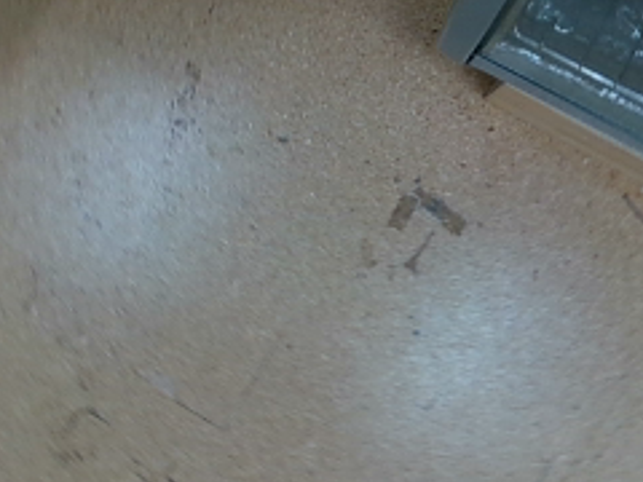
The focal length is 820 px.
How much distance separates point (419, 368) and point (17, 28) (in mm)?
331

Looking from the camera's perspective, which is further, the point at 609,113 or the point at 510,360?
the point at 510,360

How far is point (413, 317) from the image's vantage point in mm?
521

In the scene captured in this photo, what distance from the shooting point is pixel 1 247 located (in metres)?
0.526

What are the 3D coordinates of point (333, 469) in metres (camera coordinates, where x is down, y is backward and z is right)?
(0.148, -0.528, 0.008)

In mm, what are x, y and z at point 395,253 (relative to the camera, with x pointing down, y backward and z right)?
(8, -519, 47)

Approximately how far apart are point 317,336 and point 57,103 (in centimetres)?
22.0

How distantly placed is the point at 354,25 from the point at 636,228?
0.709ft

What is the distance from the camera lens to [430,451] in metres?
0.525

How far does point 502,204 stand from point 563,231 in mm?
42

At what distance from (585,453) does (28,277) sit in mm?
373

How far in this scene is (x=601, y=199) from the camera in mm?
513

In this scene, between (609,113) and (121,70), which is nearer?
(609,113)

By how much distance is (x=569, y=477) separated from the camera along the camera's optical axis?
0.523 meters

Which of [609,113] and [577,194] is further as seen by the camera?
[577,194]

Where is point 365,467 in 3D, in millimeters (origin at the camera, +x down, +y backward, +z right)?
(146, -527, 29)

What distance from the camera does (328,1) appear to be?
51.4 centimetres

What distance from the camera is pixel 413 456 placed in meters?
0.526

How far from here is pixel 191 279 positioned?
52.3 cm

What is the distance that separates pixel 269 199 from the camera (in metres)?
0.519

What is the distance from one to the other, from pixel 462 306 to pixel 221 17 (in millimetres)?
236
